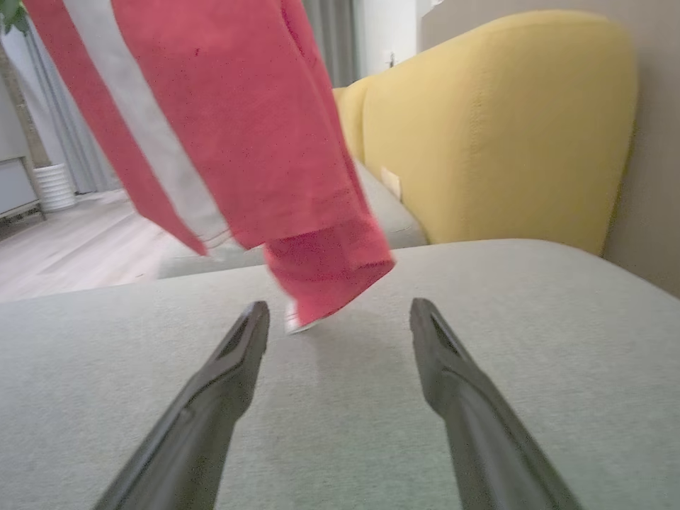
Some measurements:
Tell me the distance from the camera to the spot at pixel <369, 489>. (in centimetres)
18.3 centimeters
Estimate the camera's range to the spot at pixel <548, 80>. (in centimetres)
54.6 centimeters
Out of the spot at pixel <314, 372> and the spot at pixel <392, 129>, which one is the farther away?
the spot at pixel <392, 129>
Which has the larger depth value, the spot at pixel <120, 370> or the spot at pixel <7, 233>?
the spot at pixel <7, 233>
